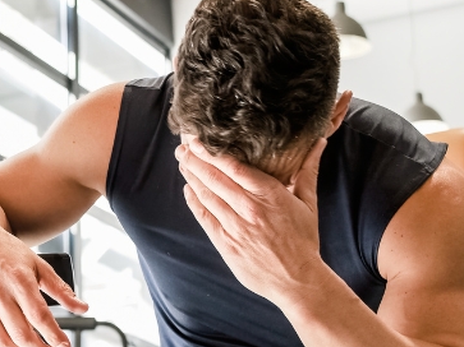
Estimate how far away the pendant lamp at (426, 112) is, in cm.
637.5
